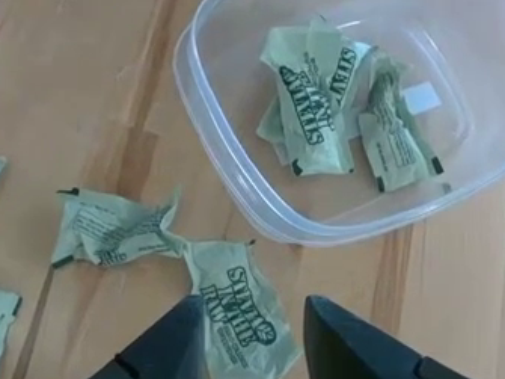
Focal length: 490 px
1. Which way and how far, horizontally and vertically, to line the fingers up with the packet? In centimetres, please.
For a straight-on approach to the packet, shift the end effector 0.1cm to the left and 3.2cm down.
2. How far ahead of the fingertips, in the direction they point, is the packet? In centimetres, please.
In the gripper's forward direction, the gap from the tips to the packet measures 5.4cm.
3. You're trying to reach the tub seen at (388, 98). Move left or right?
In this image, the tub sits on the gripper's right.
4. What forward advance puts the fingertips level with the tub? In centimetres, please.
The axial distance from the jaws to the tub is 10.8cm.
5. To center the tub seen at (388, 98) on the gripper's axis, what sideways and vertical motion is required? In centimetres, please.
The sideways and vertical offset from the gripper's axis to the tub seen at (388, 98) is 5.7cm to the right and 4.0cm up.
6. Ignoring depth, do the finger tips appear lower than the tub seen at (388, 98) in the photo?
Yes.
